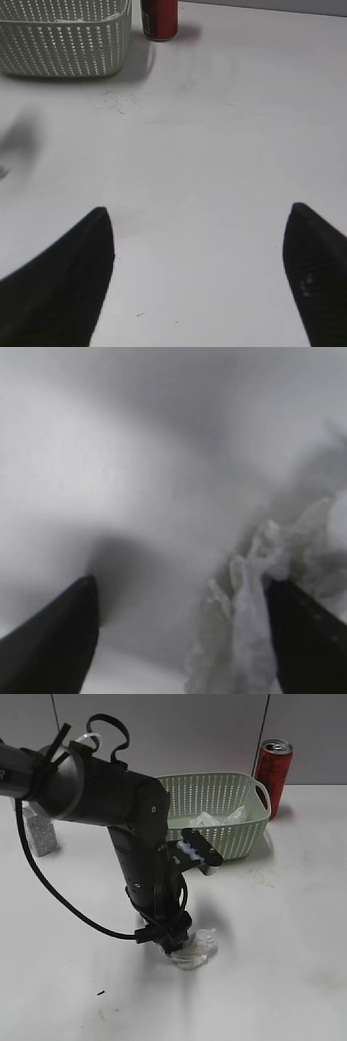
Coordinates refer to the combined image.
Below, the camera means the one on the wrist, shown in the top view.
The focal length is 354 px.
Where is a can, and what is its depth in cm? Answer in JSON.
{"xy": [159, 19], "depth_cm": 52.2}
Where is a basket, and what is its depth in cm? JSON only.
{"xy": [52, 43], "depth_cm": 42.2}
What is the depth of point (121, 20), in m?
0.425
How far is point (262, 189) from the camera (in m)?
0.382
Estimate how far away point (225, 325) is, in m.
0.291
